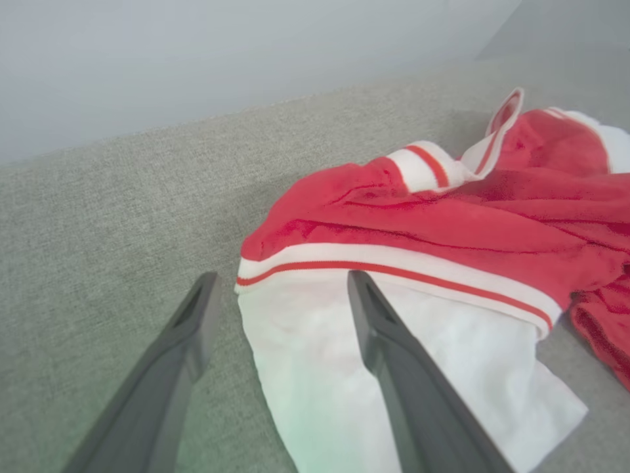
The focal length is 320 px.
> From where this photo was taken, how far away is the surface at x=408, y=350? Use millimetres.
81 millimetres
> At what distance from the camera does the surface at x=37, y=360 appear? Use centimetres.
12.6 centimetres
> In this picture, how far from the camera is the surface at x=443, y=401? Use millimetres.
70 millimetres
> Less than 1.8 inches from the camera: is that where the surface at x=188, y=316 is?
nope
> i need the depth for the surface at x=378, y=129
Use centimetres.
24.4 centimetres
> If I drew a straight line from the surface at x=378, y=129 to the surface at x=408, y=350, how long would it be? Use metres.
0.196 metres
